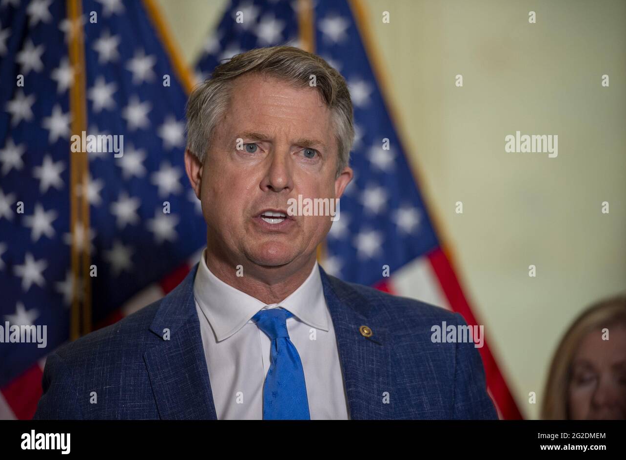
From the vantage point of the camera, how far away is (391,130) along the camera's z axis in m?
2.94

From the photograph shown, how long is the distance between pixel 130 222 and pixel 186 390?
126 centimetres

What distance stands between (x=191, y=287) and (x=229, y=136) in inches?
19.2

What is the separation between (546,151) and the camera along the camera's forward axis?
9.55ft

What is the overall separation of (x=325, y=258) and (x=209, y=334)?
1.07 m

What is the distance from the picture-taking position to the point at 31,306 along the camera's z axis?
2807mm

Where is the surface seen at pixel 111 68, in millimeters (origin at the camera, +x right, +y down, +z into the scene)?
(-913, -735, 2883)

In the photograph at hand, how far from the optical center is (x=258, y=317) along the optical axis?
1942 mm

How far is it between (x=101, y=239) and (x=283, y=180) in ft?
4.10

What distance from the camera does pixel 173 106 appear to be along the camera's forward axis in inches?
114

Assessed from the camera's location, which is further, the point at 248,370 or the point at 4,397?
the point at 4,397

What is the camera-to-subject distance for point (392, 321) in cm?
206

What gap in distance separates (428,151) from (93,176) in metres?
1.52

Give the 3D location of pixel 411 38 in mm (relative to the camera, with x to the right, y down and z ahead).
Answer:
(454, -879, 2921)

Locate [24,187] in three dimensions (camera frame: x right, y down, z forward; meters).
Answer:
(-1.28, -0.19, 2.82)

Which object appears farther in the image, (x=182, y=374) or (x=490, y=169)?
(x=490, y=169)

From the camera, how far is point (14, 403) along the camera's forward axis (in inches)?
109

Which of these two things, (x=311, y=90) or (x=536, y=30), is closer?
(x=311, y=90)

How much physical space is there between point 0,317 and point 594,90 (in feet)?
9.43

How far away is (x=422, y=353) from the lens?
1996 mm

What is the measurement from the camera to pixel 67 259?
2.82m
